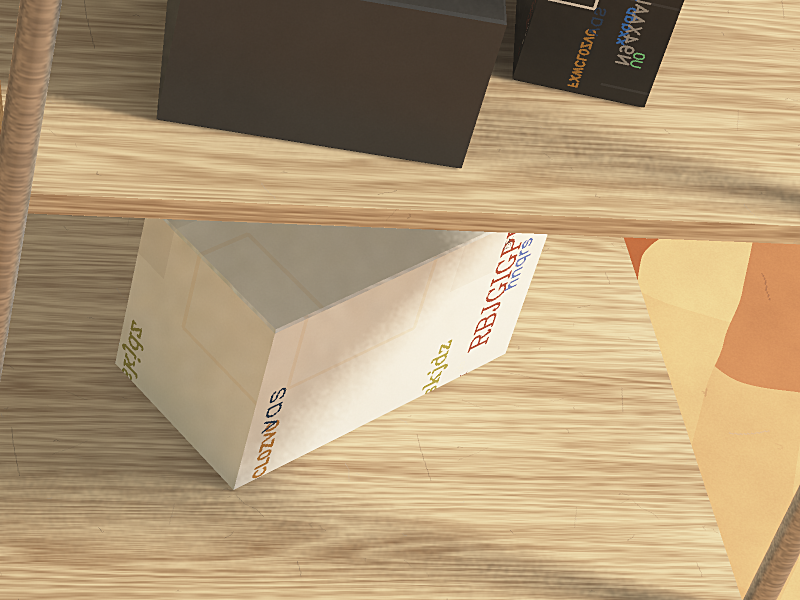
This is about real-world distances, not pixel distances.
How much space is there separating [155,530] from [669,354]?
22.8 cm

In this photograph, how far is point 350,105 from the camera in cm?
70.8

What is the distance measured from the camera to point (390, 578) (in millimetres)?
858

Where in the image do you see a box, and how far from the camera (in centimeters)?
[309,327], 83.0 centimeters

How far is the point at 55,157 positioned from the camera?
0.693m

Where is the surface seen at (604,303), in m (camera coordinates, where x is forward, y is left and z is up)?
(0.977, -0.077, -0.001)

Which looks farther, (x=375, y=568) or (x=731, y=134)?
(x=375, y=568)

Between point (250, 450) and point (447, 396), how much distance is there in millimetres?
95

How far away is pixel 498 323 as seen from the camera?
924 mm

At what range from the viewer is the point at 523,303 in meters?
0.967

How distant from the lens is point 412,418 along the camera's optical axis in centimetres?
91.2

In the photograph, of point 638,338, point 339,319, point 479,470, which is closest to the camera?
point 339,319

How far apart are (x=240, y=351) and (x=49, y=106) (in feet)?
0.503

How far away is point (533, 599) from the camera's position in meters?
0.865

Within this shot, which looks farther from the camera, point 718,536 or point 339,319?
point 718,536

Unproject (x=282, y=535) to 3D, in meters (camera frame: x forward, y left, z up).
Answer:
(0.861, 0.039, -0.079)

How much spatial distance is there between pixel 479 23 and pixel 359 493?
241 millimetres

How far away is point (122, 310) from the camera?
91.9 cm
